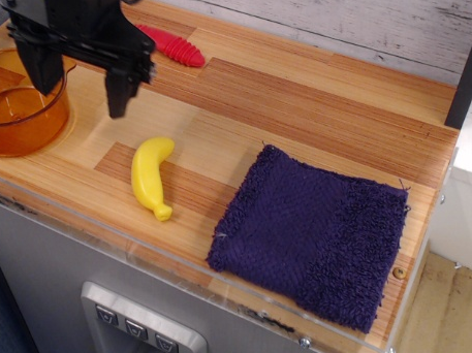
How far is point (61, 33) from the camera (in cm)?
37.6
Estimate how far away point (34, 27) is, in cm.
39.6
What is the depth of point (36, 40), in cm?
39.7
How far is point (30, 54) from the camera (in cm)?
40.1
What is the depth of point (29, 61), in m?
0.407
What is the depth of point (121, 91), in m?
0.393
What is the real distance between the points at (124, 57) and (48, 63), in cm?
6.8
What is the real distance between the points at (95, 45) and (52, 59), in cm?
4.4
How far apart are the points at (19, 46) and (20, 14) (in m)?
0.023
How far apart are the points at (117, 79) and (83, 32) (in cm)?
3.6
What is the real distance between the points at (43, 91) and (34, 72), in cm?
1.9
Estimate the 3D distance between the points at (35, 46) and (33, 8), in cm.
2.4
